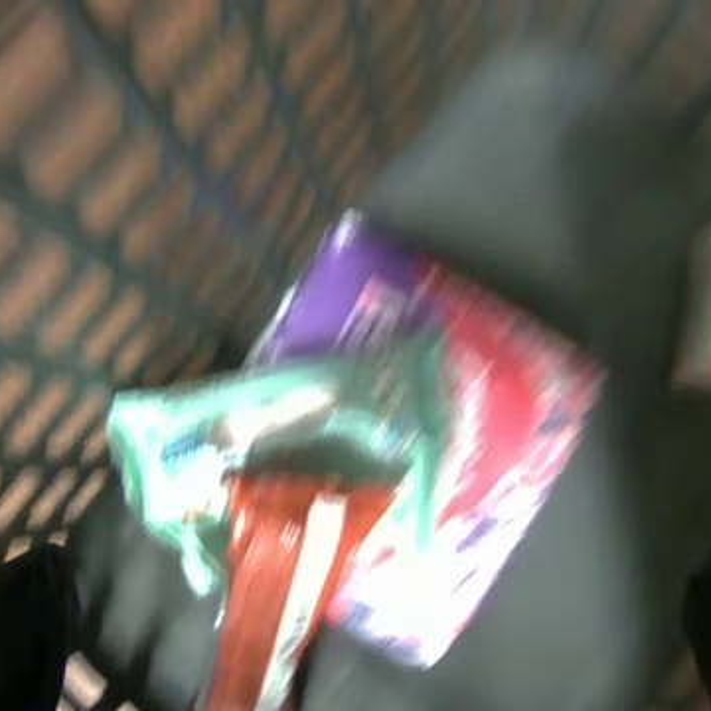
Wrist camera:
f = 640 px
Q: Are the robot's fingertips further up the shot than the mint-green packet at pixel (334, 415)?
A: no
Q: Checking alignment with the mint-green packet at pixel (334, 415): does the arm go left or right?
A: left
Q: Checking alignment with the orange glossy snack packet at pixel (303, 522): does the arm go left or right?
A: left
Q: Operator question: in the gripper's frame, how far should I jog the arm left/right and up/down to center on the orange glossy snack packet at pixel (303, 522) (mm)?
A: left by 20, then down by 53
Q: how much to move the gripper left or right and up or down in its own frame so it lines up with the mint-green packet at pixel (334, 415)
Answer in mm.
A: left by 12, then down by 32
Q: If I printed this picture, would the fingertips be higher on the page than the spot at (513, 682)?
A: yes
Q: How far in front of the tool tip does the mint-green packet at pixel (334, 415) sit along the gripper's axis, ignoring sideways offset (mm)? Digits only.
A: 100
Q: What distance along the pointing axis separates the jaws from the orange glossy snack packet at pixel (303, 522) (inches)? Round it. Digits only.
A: 3
